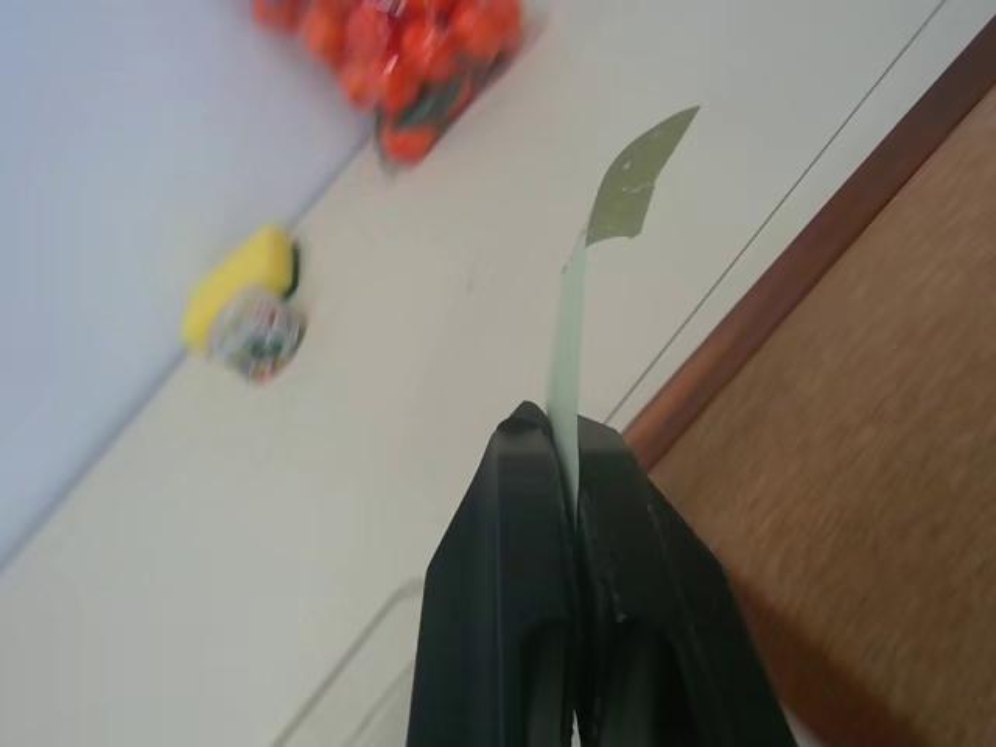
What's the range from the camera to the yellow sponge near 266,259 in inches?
19.1 inches

